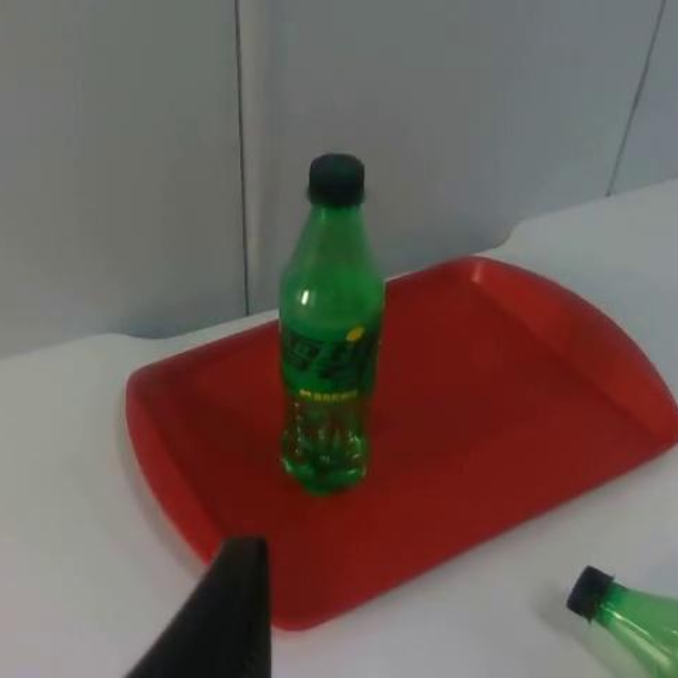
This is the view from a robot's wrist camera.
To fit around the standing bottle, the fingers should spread fifty-eight millimetres.
